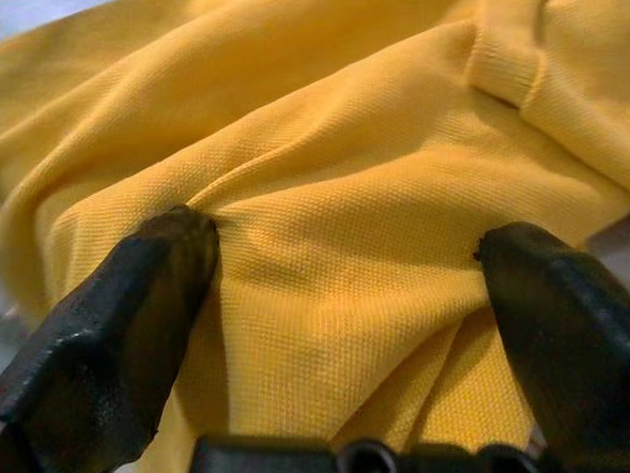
How far back from the lens is the point at (429, 52)? Roughly is fine. Approximately 11 cm.
Please report the distance between the lens and the point at (600, 123). Roughly is fine. Approximately 11 cm.
Distance of the point at (357, 303) from the lens? Roughly is fine. Approximately 9 cm.
Distance of the point at (247, 163) relative to the point at (464, 310)? Roughly is fine. Approximately 6 cm.
Looking at this photo, would you say the point at (247, 163) is nearer to the camera than the point at (46, 85)? Yes.
depth from camera for the point at (464, 310)
Roughly is fine. Approximately 9 cm.
Measure the straight-line distance from the point at (600, 123) to the point at (503, 45). Roughly is fine. Approximately 3 cm.
How far are the point at (429, 52) and the point at (357, 303) from each other? Roughly is fine. Approximately 7 cm.
